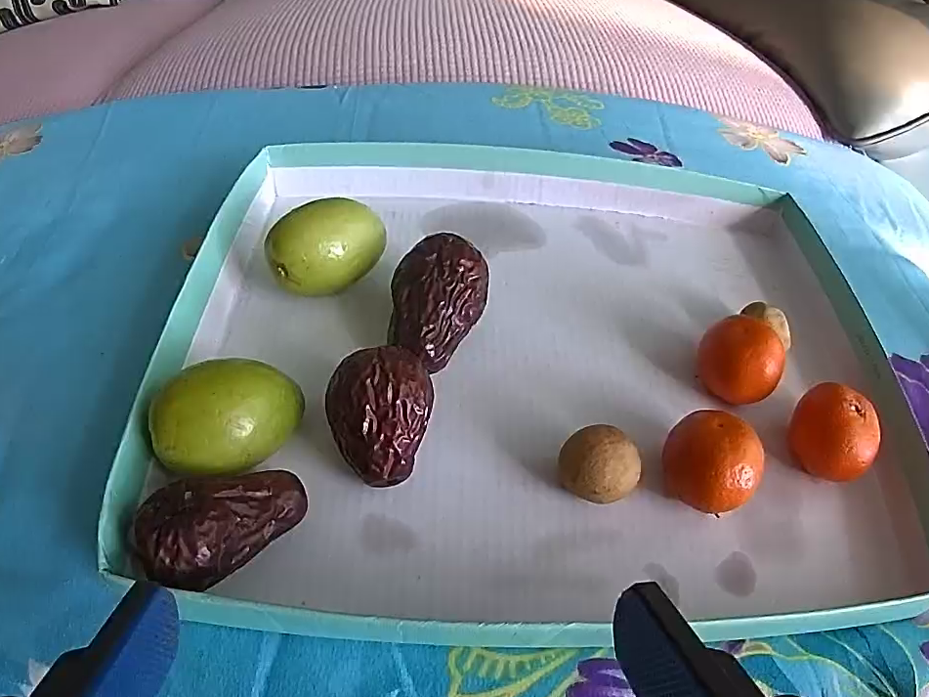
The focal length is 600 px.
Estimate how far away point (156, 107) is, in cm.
39.0
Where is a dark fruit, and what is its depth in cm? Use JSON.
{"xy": [381, 391], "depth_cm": 18.5}
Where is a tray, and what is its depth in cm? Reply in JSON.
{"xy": [614, 263], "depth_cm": 26.6}
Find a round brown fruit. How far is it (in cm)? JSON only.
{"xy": [598, 461], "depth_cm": 18.1}
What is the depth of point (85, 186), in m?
0.330
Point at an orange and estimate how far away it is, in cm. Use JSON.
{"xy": [712, 457], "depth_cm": 17.0}
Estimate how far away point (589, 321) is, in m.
0.243
